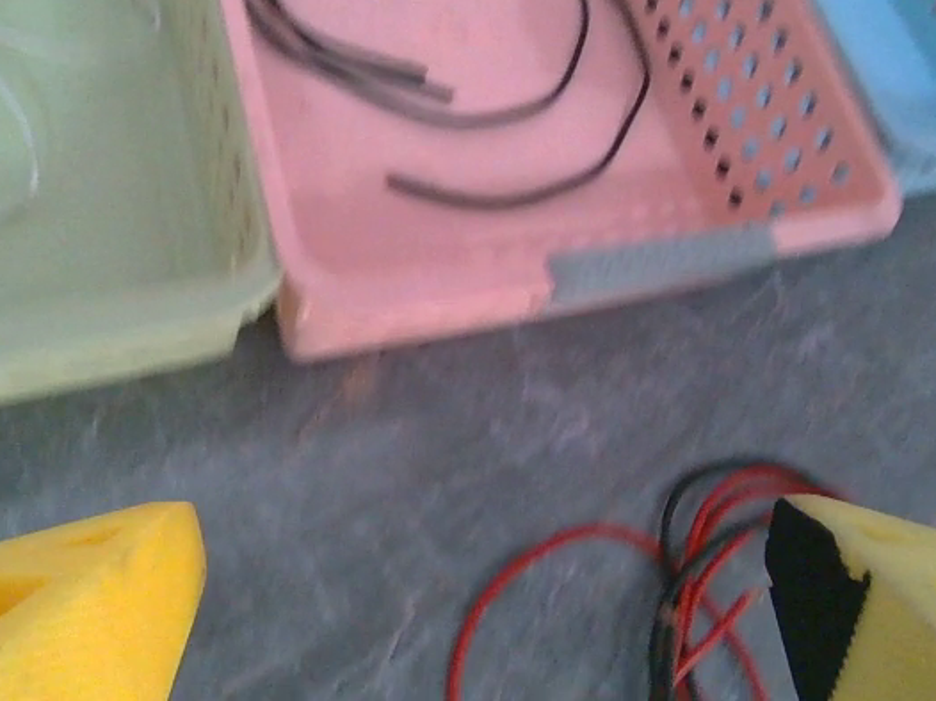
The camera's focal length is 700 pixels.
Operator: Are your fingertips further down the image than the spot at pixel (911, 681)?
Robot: no
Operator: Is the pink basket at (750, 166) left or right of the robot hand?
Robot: right
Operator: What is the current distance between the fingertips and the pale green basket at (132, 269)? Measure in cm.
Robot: 18
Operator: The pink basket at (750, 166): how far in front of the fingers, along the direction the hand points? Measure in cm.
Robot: 21
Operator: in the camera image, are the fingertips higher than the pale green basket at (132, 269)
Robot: no
